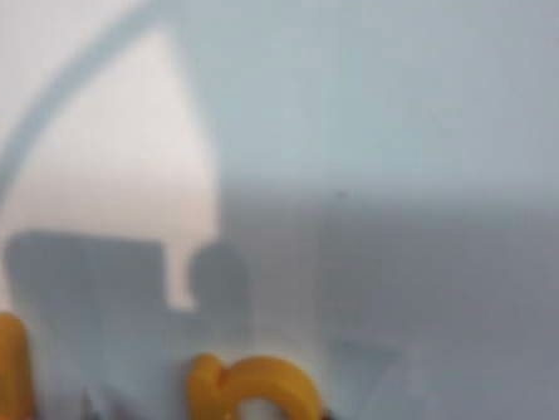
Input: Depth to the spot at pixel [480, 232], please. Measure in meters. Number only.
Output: 0.082
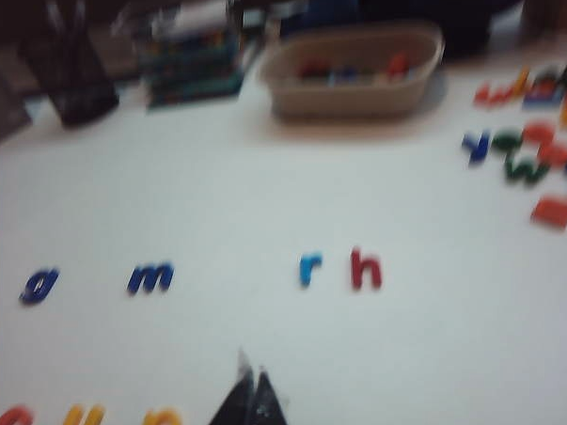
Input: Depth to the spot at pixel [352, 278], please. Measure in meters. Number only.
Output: 0.302
